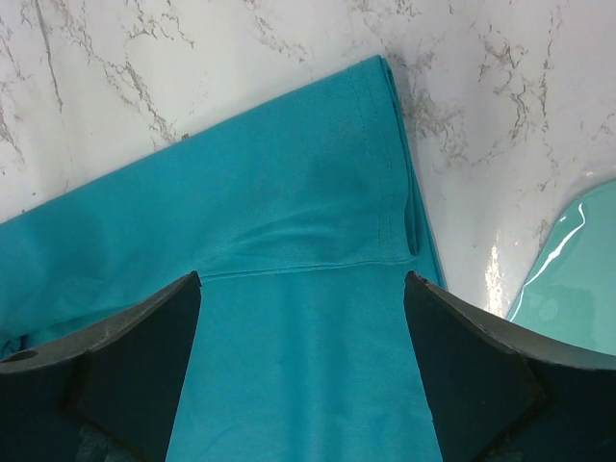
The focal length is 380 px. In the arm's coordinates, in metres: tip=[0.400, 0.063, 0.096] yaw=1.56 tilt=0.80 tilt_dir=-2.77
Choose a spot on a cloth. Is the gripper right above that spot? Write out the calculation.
Cloth: at (292, 206)
Where the gripper would land: (350, 249)
Offset right in the image: about -0.035 m
Offset up in the image: about 0.026 m
Image right, in the arm's axes = (cos(yaw), sin(yaw)) = (cos(1.56), sin(1.56)) = (0.011, 1.000)
Image up, in the arm's axes = (-sin(yaw), cos(yaw)) = (-1.000, 0.011)
Move = offset right * image right + offset up * image up = -0.035 * (0.011, 1.000) + 0.026 * (-1.000, 0.011) = (-0.026, -0.035) m
New position = tip + move = (0.400, 0.063) + (-0.026, -0.035) = (0.374, 0.028) m
Distance to move = sqrt((-0.026)^2 + (-0.035)^2) = 0.044 m
Lined up (within 0.02 m)? 0.044 >= 0.02, so no
